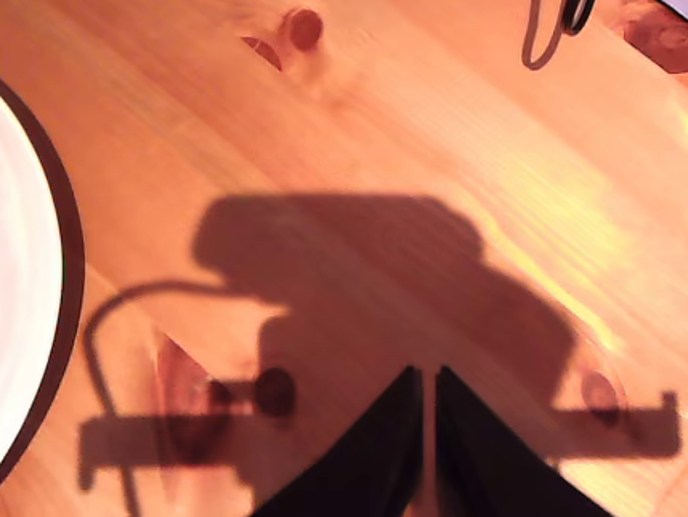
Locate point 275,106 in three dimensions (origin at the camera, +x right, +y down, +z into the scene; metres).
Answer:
(-0.025, -0.055, 0.264)

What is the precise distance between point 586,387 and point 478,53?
4.96 inches

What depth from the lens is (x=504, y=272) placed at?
0.814 feet

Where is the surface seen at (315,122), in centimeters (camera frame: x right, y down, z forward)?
(-1.0, -4.9, 26.3)

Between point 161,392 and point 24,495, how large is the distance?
0.164 feet

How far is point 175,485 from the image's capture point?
9.45 inches

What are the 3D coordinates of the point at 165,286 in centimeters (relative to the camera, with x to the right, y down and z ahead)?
(-5.9, 0.9, 25.3)

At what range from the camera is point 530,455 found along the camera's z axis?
9.6cm

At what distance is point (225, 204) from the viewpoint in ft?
0.846

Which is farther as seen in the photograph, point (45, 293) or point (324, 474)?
point (45, 293)

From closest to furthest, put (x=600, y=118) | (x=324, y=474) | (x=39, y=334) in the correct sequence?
(x=324, y=474) → (x=39, y=334) → (x=600, y=118)

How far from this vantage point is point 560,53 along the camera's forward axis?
0.264 meters

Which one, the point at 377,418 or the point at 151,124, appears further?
the point at 151,124

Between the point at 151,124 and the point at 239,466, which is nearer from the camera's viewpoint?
the point at 239,466

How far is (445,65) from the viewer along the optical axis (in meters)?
0.265

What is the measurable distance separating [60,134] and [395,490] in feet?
0.701

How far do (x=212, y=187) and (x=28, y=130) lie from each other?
0.067 m

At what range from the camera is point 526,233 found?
0.822 feet

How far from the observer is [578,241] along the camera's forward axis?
24.9 cm

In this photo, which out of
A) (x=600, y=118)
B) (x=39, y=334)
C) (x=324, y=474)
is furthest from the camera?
(x=600, y=118)

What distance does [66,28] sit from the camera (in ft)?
0.900

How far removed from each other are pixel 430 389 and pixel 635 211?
162mm

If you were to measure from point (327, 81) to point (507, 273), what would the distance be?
95mm
